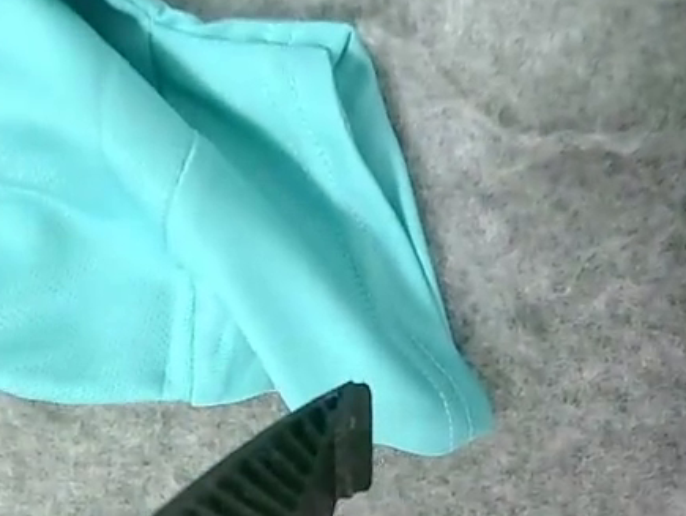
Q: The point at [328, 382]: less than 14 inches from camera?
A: yep
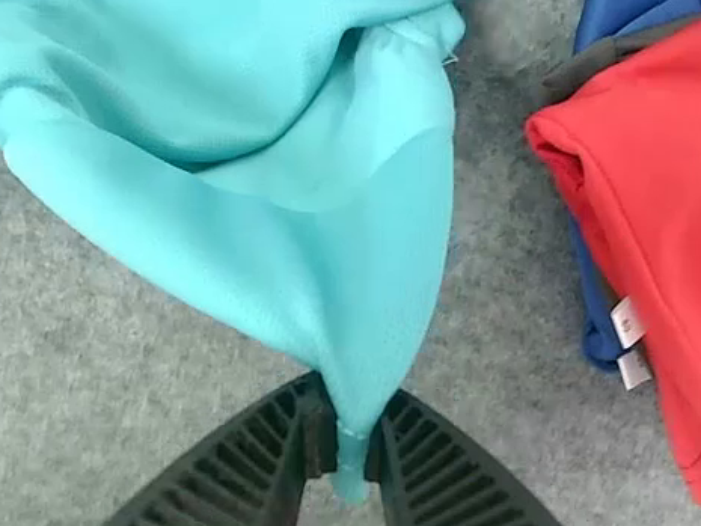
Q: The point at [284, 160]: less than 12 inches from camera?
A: yep
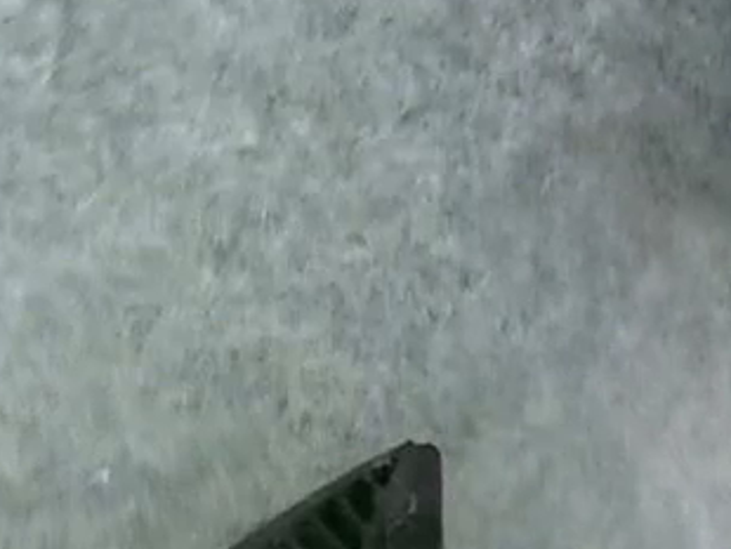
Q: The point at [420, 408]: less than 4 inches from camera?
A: nope
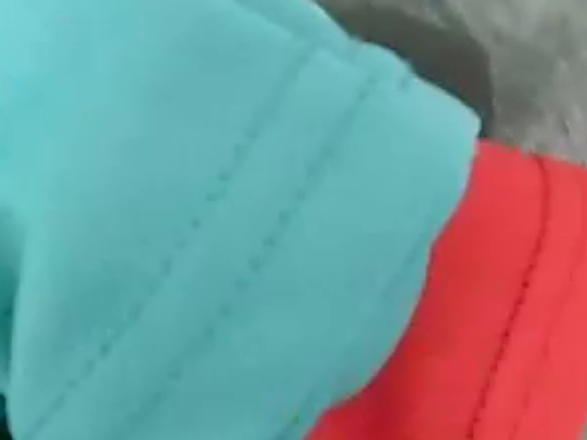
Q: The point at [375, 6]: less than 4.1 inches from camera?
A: nope
